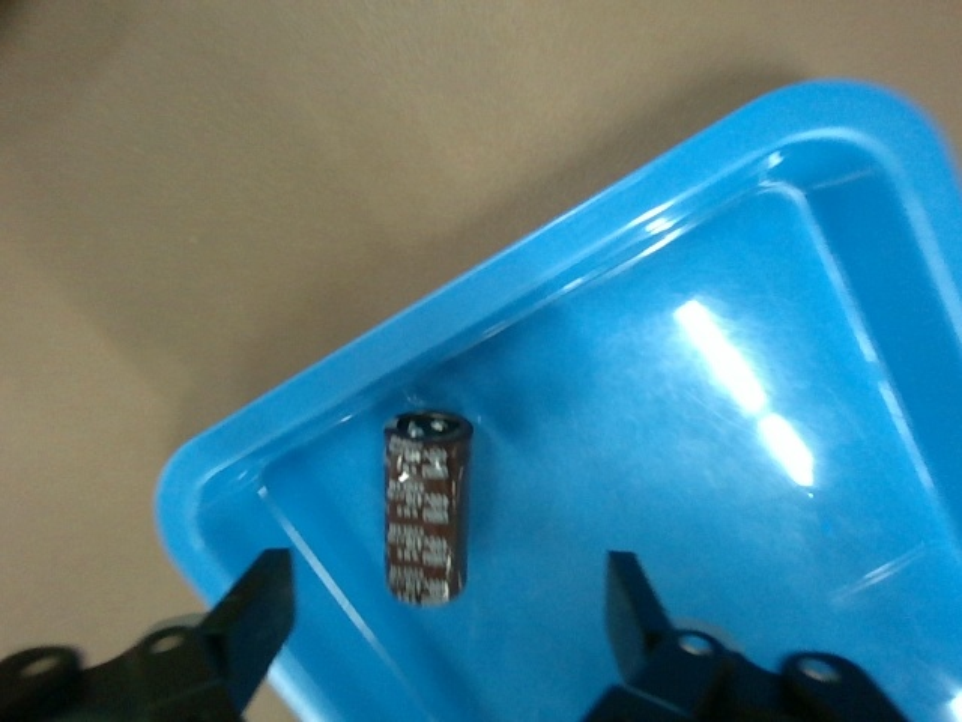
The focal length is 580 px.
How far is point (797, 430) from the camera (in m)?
0.20
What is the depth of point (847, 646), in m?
0.22
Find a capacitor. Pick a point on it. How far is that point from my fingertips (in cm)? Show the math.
Where the fingertips would meet: at (449, 587), depth ~ 16.4 cm
Capacitor: at (429, 509), depth ~ 19.0 cm
Ahead = object depth - fingertip depth = 19.0 - 16.4 = 2.6 cm
Right of the fingertips ~ -0.8 cm
Down from the fingertips ~ -1.6 cm
Straight-line distance = sqrt(ahead**2 + right**2 + down**2) = sqrt(2.6**2 + (-0.8)**2 + (-1.6)**2) = 3.2 cm
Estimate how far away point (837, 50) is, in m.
0.17
